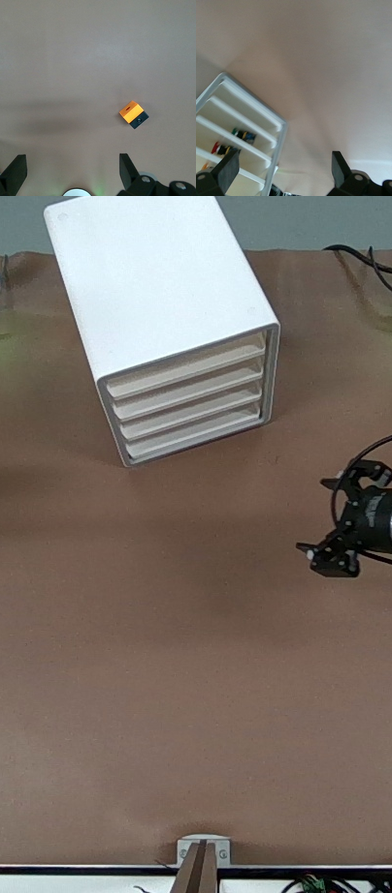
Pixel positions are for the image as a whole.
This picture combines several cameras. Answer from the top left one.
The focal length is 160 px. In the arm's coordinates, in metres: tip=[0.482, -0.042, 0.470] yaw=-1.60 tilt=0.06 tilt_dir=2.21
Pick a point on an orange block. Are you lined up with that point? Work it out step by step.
Orange block: at (131, 111)
Spot straight below the gripper: (84, 95)
Error right in the image ≈ 0.170 m
Error up in the image ≈ -0.049 m
Image right, in the arm's axes = (cos(yaw), sin(yaw)) = (cos(-1.60), sin(-1.60)) = (-0.029, -1.000)
Image up, in the arm's axes = (-sin(yaw), cos(yaw)) = (1.000, -0.029)
Move = error right · image right + error up · image up = 0.170 · (-0.029, -1.000) + (-0.049) · (1.000, -0.029) = (-0.054, -0.169) m
New position = tip + move = (0.482, -0.042) + (-0.054, -0.169) = (0.428, -0.211) m
Distance to move = √((-0.054)² + (-0.169)²) = 0.177 m
Lined up (within 0.02 m)? 0.177 ≥ 0.02, so no
